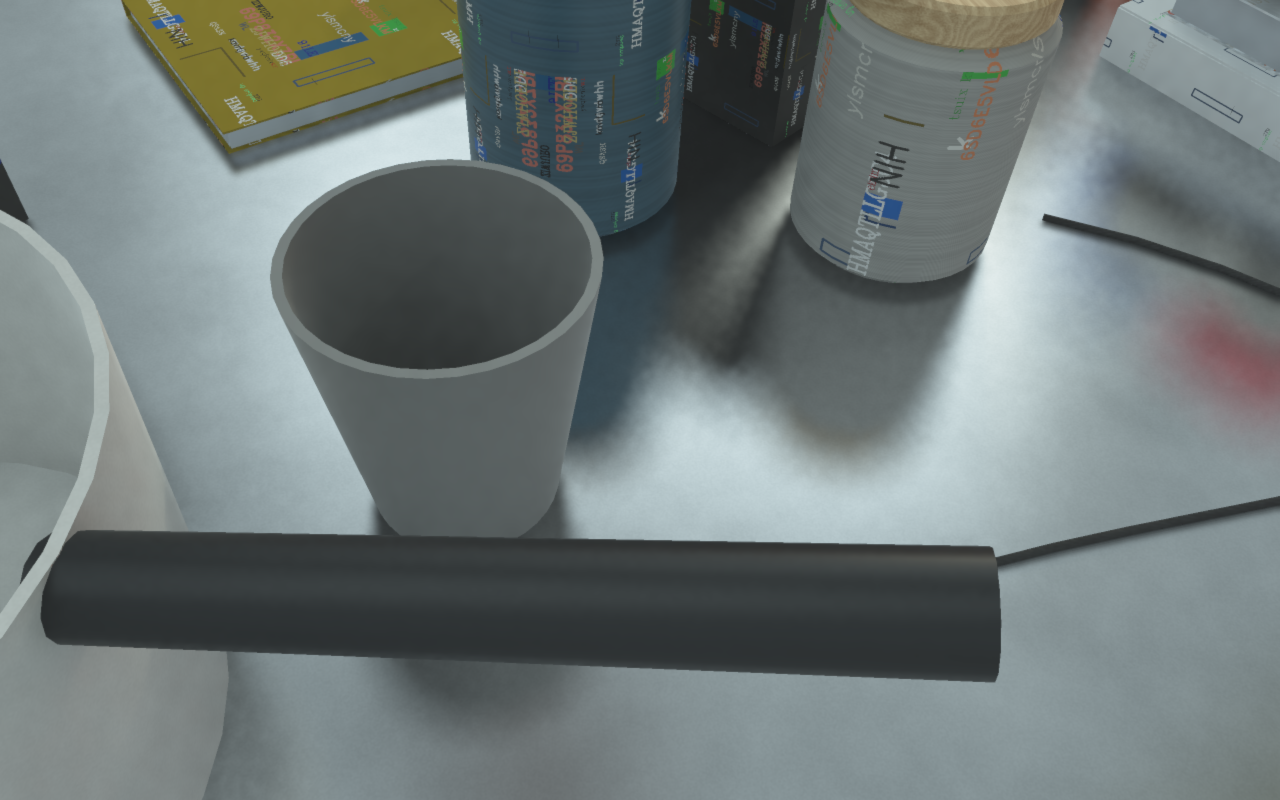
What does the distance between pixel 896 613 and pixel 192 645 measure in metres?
0.12

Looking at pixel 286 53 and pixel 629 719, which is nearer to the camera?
pixel 629 719

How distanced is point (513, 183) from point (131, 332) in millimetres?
173

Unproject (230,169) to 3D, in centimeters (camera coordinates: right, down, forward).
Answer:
(-17.4, -9.8, 46.2)

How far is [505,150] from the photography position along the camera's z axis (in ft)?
1.35

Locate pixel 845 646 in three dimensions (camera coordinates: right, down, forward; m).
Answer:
(0.032, 0.039, 0.172)

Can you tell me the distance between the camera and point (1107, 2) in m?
0.59

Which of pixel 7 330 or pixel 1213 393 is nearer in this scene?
pixel 7 330

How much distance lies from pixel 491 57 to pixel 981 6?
0.17 metres

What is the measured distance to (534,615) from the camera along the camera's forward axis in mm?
181

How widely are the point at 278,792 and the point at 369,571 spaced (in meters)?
0.13

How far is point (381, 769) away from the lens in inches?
11.57

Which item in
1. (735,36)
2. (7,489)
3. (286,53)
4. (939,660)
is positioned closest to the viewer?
(939,660)

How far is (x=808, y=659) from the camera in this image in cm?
17.5

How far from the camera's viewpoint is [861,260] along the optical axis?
421 mm

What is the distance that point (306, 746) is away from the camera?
297mm

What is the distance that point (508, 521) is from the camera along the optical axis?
33.2 centimetres
